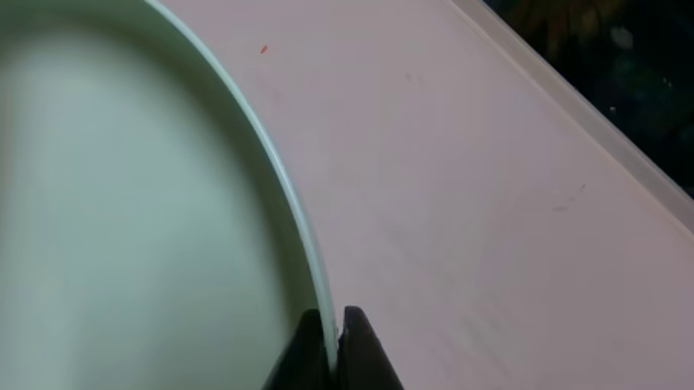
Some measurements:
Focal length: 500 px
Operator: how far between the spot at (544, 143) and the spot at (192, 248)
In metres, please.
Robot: approx 0.43 metres
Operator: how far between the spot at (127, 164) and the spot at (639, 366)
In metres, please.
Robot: approx 0.49 metres
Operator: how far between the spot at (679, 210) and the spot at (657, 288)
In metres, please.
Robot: approx 0.07 metres
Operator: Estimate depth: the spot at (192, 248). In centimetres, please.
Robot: The spot at (192, 248) sits about 12 centimetres away.
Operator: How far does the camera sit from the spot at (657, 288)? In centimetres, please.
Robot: The spot at (657, 288) sits about 45 centimetres away.
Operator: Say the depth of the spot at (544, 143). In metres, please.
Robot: Somewhere near 0.48 metres.
